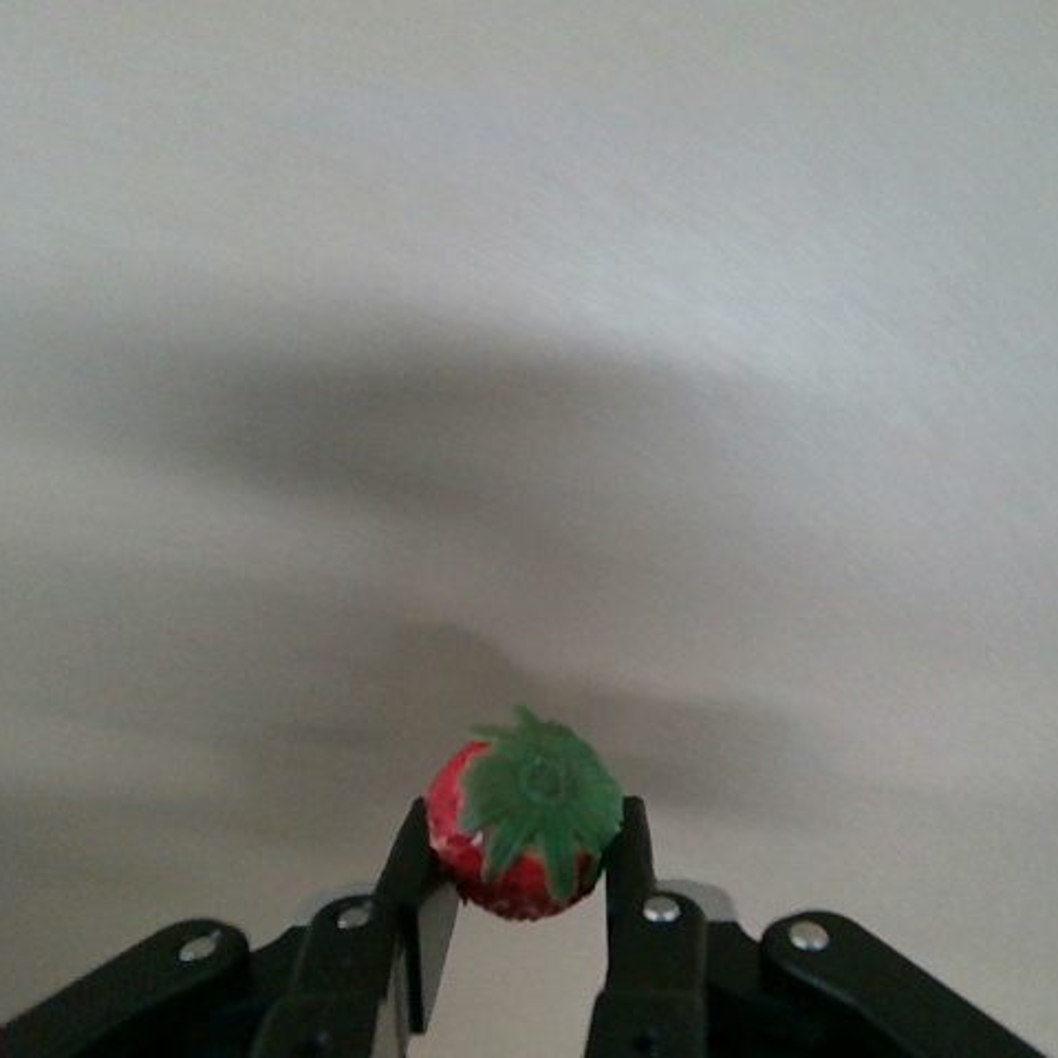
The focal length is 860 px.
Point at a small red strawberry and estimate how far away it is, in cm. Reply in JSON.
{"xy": [523, 803], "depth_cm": 14.5}
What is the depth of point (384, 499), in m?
0.185
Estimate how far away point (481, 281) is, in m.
0.173
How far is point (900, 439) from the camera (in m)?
0.178
